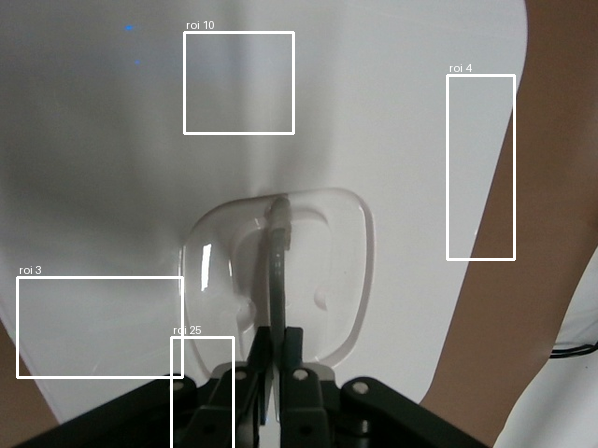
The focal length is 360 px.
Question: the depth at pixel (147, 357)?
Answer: It's roughly 20.8 cm from the lens.

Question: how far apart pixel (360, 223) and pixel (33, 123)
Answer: roughly 18.7 cm

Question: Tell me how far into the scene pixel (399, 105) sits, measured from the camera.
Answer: Approximately 21.9 cm.

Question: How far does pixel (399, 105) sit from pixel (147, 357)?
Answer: Straight line: 21.1 cm.

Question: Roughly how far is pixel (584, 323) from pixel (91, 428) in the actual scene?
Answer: About 66.2 cm.

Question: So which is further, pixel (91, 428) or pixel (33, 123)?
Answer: Pixel (33, 123) is the farther one.

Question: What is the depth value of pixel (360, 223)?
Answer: It's 25.1 cm away.

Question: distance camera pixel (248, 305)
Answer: It's roughly 21.4 cm from the lens.

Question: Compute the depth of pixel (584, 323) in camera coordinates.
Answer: Approximately 54.0 cm.

